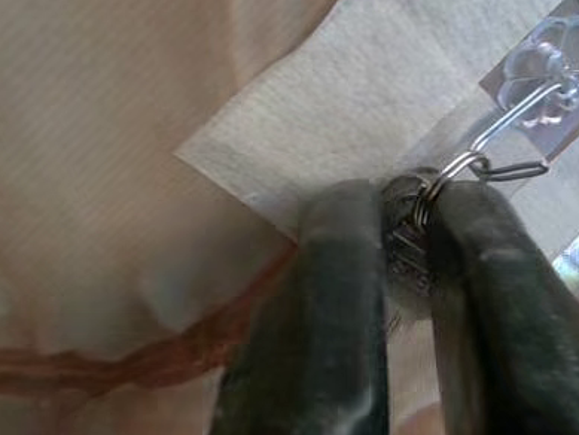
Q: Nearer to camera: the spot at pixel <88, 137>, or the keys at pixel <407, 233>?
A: The spot at pixel <88, 137>, it seems.
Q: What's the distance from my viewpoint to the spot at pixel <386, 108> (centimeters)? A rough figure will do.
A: That's 10 centimeters.
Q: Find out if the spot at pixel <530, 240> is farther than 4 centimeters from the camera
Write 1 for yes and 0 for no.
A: 1
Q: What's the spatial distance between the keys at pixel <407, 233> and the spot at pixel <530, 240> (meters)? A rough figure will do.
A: The distance is about 0.03 meters.
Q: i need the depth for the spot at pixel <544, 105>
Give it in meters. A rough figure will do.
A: Close to 0.11 meters.
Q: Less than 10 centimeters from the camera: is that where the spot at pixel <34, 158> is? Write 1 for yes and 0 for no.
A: 1
